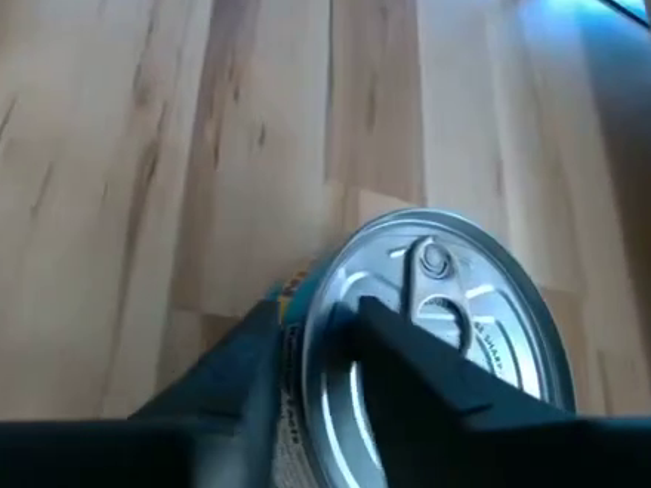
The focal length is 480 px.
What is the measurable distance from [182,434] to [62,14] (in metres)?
0.132

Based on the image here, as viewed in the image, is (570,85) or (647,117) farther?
(647,117)

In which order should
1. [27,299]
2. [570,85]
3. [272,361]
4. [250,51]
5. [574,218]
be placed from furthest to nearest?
[570,85]
[574,218]
[250,51]
[27,299]
[272,361]

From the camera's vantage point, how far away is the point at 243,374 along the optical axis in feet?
0.225

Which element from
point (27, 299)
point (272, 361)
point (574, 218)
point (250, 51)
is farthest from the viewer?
point (574, 218)

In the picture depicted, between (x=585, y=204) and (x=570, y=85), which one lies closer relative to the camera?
(x=585, y=204)

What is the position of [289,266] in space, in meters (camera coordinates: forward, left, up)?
(0.139, 0.011, -0.007)

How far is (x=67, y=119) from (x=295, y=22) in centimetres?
8.8

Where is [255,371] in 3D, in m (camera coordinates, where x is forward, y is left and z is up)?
(0.070, 0.010, -0.019)

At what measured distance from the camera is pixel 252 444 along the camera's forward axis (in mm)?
61

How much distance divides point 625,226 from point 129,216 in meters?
0.229

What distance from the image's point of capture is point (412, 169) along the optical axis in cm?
17.7

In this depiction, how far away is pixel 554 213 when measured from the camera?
0.216 meters

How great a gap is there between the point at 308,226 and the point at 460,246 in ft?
0.151

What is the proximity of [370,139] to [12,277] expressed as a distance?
11.9cm

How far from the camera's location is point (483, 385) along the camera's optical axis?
70mm

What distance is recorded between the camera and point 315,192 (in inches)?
5.96

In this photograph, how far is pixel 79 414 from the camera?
0.331ft

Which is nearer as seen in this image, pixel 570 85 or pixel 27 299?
pixel 27 299

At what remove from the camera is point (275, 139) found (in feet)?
0.489

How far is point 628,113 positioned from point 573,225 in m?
0.103

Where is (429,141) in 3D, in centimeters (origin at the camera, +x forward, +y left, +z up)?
(18.7, -3.9, 3.9)

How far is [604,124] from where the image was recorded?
26.1cm
